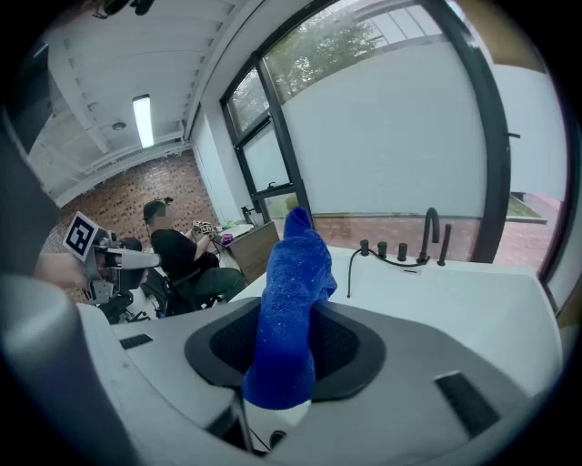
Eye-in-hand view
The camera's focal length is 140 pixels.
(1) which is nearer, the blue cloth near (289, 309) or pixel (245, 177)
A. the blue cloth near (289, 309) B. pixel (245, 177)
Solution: A.
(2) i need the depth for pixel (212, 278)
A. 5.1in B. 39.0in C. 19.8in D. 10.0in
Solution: B.
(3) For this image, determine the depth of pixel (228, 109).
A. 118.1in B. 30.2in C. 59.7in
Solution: C.
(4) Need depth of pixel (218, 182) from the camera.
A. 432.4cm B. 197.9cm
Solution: B.
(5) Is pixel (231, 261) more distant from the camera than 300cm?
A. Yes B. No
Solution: B.
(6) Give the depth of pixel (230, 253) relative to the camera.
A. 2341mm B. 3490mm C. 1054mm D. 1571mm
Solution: C.
